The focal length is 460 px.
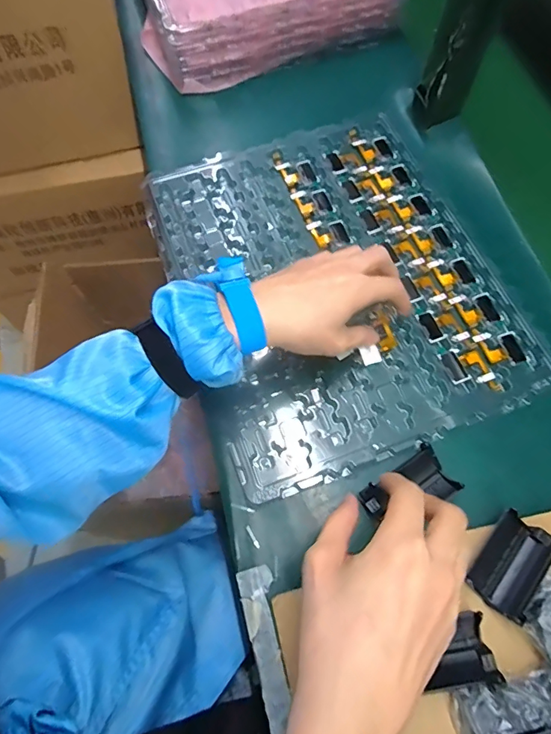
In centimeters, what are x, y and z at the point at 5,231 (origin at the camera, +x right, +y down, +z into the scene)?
(-47.3, -23.8, 80.2)

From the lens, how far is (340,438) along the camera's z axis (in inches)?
15.45

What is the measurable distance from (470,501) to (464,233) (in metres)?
0.267

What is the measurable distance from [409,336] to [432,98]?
0.894ft

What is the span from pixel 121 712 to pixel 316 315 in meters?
0.368

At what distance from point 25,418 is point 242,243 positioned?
26.7 cm

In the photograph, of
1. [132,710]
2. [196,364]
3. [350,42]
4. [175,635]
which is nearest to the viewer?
[196,364]

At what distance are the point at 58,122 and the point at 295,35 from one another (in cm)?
38.6

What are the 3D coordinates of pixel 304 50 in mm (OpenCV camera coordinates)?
(37, -401, 582)

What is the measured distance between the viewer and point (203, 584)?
50.3 cm

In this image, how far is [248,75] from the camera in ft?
1.902

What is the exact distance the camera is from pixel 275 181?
1.654 ft

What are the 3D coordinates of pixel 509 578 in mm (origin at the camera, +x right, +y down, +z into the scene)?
(174, 158, 338)

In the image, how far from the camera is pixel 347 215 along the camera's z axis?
481mm

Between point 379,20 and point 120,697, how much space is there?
31.14 inches

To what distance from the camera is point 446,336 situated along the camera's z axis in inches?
16.82

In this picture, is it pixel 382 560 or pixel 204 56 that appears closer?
pixel 382 560

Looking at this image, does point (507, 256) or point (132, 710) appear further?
point (507, 256)

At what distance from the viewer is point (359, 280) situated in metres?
0.365

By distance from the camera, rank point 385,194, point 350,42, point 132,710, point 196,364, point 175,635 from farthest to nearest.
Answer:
point 350,42 → point 385,194 → point 175,635 → point 132,710 → point 196,364

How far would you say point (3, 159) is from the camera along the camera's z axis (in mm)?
724

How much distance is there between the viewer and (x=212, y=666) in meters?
0.455
